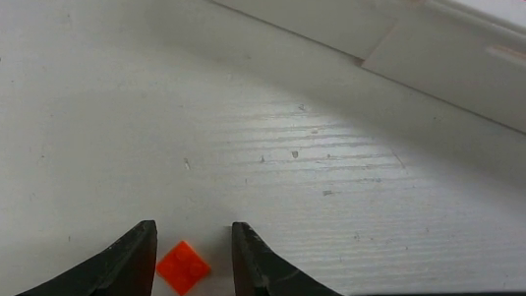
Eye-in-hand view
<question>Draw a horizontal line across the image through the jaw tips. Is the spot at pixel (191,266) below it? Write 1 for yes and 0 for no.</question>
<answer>1</answer>
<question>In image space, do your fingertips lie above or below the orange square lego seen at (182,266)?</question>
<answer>above</answer>
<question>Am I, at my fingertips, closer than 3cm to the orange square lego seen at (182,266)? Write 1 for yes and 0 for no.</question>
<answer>1</answer>
